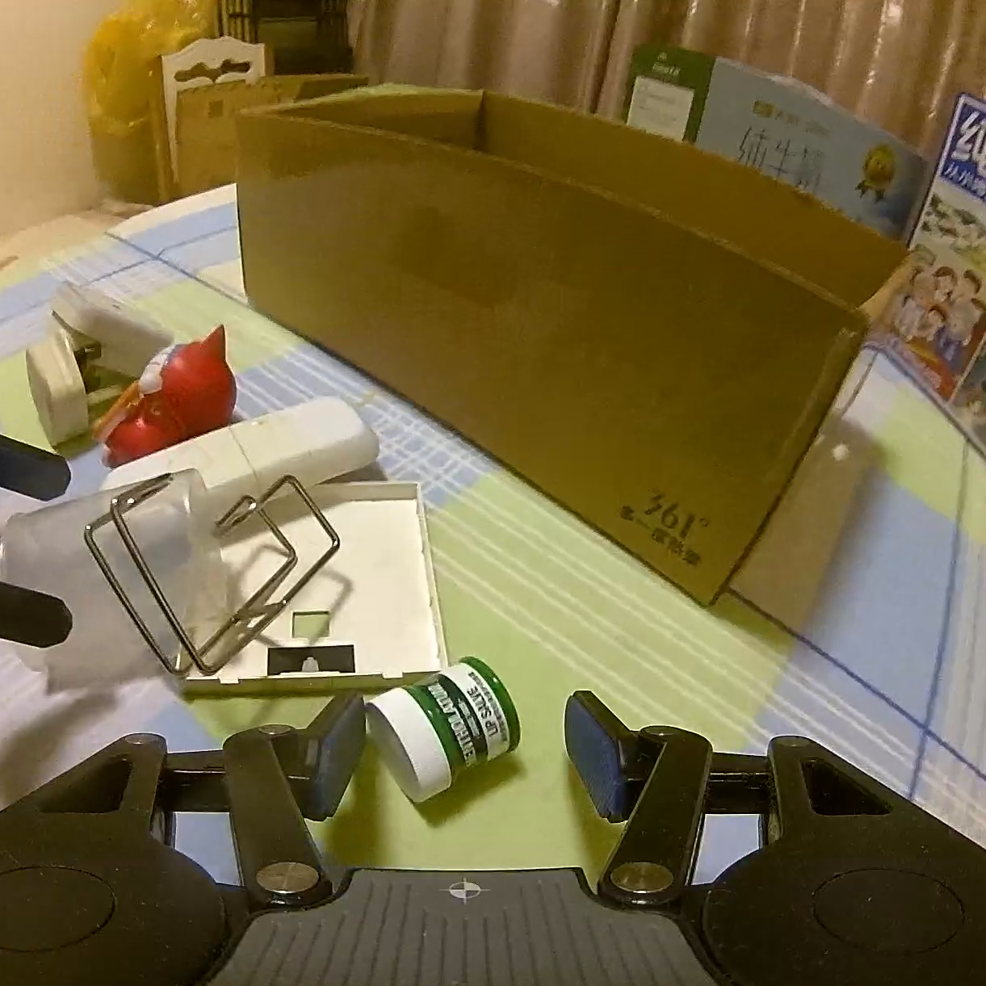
I need the length of the white lid at x=412, y=746. I need it in cm. Tell me briefly. Answer: Around 2.9 cm long.
The flat white tray at x=377, y=582 or the white lid at x=412, y=746: which one is nearer the camera? Answer in a sentence. Answer: It looks like the white lid is nearer.
